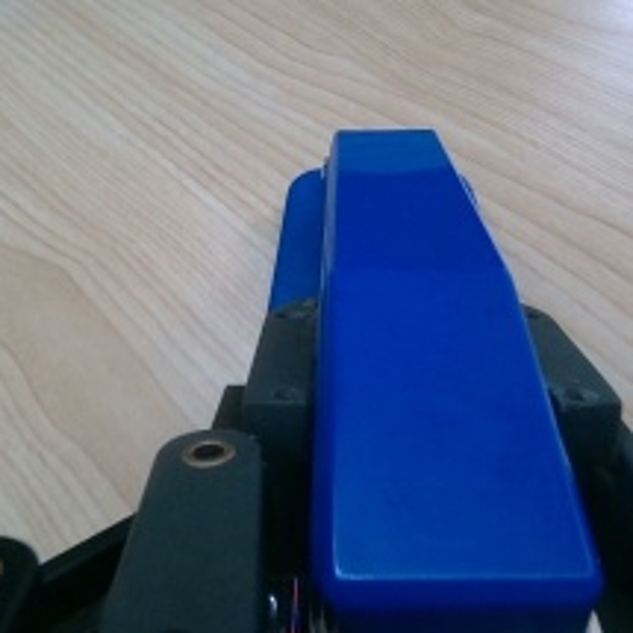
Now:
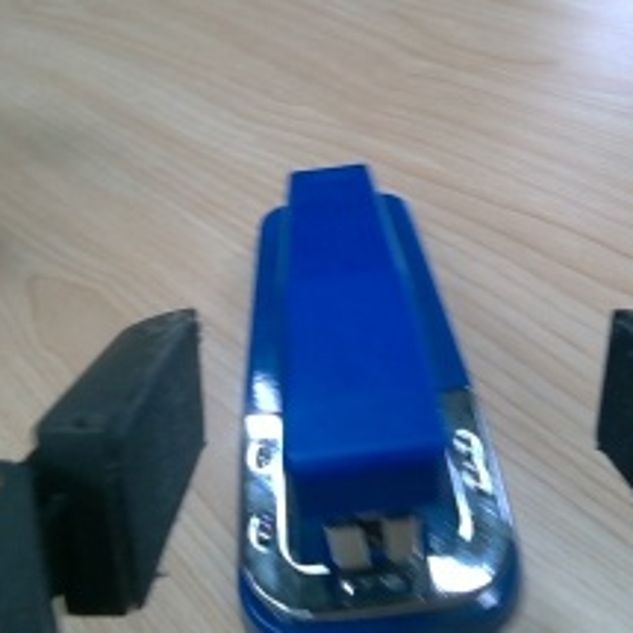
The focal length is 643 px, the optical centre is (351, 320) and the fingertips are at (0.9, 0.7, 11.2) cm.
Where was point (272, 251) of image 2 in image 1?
[306, 234]
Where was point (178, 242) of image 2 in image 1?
[174, 217]
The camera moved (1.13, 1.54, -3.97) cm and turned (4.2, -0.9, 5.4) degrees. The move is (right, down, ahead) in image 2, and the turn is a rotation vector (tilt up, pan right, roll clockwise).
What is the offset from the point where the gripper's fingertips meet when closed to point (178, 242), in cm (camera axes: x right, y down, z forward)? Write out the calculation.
Match in image 1: (174, 217)
Lens distortion: small
Corrected for the turn = (174, 217) rotated by (-4.2, 0.9, -5.4) degrees = (180, 281)
Shift in y = 281 - 242 = 39 px
Pixels from centre = 281 - 320 = -39 px
Depth = (focal length * move down - pixels from centre * move ahead) / shift = (643 * 1.54 - (-39) * (-3.97)) / 39 = (990.22 - 154.83) / 39 = 835.39 / 39 = 21.4 cm
Right of the camera = (x - centre x) * depth / focal length = (178 - 351) * 21.4 / 643 = -5.8 cm
Down from the camera = (y - centre y) * depth / focal length = (242 - 320) * 21.4 / 643 = -2.6 cm
From the fingertips = (right, down, depth) - fingertips = (-5.8, -2.6, 21.4) - (0.9, 0.7, 11.2) = (-6.7, -3.3, 10.2) cm
Between the fingers? no
